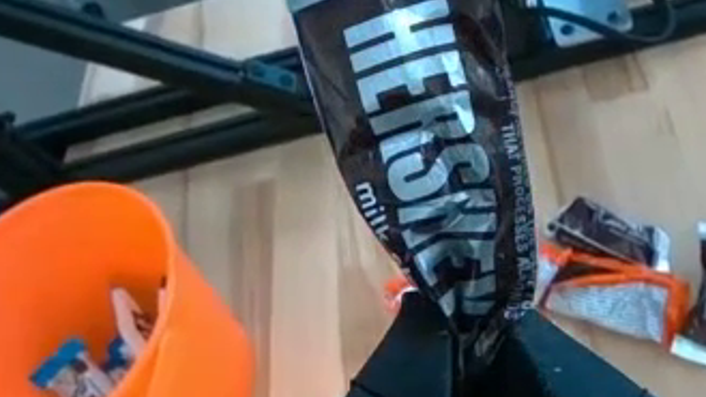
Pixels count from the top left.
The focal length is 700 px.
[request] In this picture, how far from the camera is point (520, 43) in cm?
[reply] 45.4
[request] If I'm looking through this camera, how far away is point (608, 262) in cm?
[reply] 35.3
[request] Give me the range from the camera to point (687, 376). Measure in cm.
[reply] 32.7
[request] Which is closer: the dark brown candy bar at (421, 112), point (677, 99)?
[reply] dark brown candy bar at (421, 112)
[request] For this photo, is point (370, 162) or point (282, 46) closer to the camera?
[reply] point (370, 162)
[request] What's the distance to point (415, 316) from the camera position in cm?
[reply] 9.7
